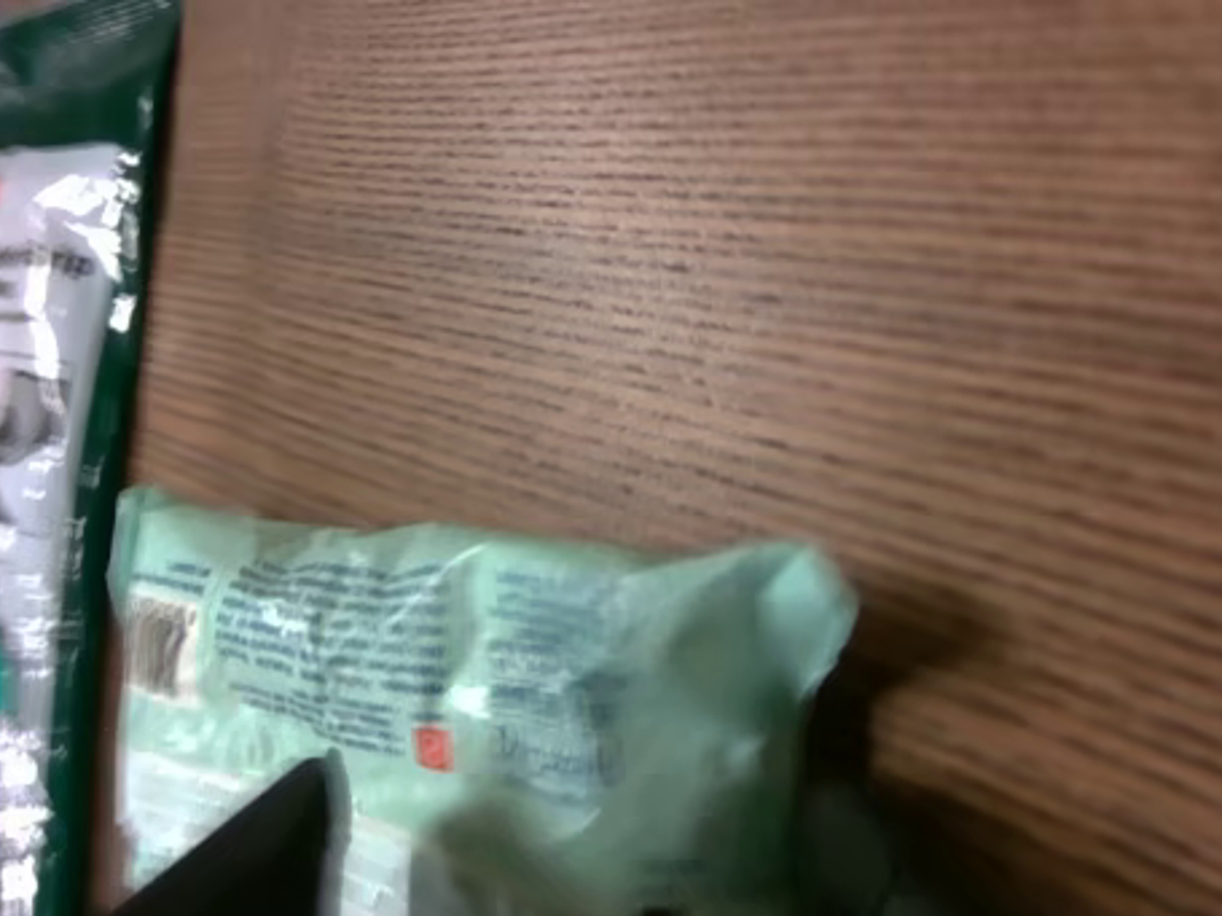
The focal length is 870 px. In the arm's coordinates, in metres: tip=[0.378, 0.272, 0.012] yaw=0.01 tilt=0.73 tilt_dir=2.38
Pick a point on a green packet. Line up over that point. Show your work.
Green packet: pixel (549, 686)
Spot straight below the gripper: (582, 796)
Error right in the image ≈ -0.004 m
Error up in the image ≈ 0.012 m
Image right, in the arm's axes = (cos(yaw), sin(yaw)) = (cos(0.01), sin(0.01)) = (1.000, 0.010)
Image up, in the arm's axes = (-sin(yaw), cos(yaw)) = (-0.010, 1.000)
Move = error right × image right + error up × image up = -0.004 × (1.000, 0.010) + 0.012 × (-0.010, 1.000) = (-0.004, 0.012) m
New position = tip + move = (0.378, 0.272) + (-0.004, 0.012) = (0.374, 0.284) m
Length of the move = √((-0.004)² + 0.012²) = 0.013 m
Lined up already (within 0.02 m)? 0.013 < 0.02, so yes
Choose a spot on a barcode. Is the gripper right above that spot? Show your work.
Barcode: pixel (162, 619)
Spot straight below the gripper: (582, 796)
Error right in the image ≈ -0.091 m
Error up in the image ≈ 0.013 m
Image right, in the arm's axes = (cos(yaw), sin(yaw)) = (cos(0.01), sin(0.01)) = (1.000, 0.010)
Image up, in the arm's axes = (-sin(yaw), cos(yaw)) = (-0.010, 1.000)
Move = error right × image right + error up × image up = -0.091 × (1.000, 0.010) + 0.013 × (-0.010, 1.000) = (-0.091, 0.012) m
New position = tip + move = (0.378, 0.272) + (-0.091, 0.012) = (0.287, 0.284) m
Length of the move = √((-0.091)² + 0.012²) = 0.092 m
Lined up (within 0.02 m)? 0.092 ≥ 0.02, so no
